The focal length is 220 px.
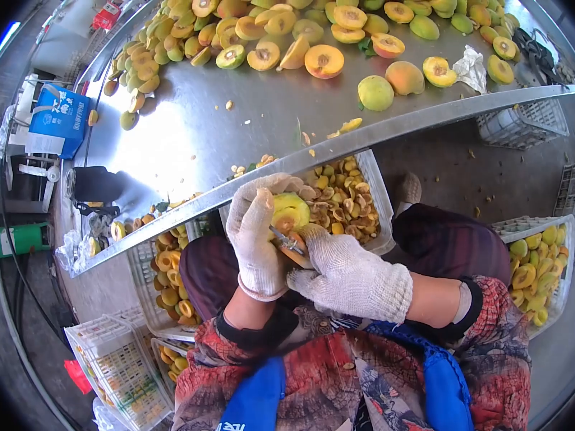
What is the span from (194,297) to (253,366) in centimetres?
20.1

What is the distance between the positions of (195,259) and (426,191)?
684 mm

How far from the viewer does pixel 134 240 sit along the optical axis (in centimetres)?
36.2

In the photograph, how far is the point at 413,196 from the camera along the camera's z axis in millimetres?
580

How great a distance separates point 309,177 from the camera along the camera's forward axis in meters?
0.55

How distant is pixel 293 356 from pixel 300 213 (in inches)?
6.70

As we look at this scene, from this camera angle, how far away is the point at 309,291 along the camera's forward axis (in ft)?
0.65

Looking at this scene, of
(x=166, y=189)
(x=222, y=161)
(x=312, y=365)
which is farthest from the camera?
(x=166, y=189)

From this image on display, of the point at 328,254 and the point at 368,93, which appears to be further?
the point at 368,93

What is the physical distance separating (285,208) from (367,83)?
230 mm

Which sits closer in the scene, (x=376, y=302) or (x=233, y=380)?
(x=376, y=302)

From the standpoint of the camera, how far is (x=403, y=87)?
0.26 metres

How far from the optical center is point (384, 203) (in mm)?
400

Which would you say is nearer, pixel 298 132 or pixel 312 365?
pixel 312 365

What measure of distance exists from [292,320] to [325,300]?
0.402ft

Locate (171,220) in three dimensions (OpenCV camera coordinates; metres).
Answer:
(-0.194, 0.008, 0.332)

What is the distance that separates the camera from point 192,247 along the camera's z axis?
410 mm

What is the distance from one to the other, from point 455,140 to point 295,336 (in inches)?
30.84

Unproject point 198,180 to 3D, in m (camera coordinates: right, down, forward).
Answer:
(-0.163, -0.064, 0.375)

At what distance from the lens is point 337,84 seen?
31.1 cm

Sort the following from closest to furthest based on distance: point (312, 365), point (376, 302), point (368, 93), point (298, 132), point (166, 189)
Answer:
point (376, 302) < point (312, 365) < point (368, 93) < point (298, 132) < point (166, 189)

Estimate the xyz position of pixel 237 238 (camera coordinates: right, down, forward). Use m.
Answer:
(-0.047, 0.022, 0.202)

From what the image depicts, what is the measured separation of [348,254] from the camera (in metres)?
0.19
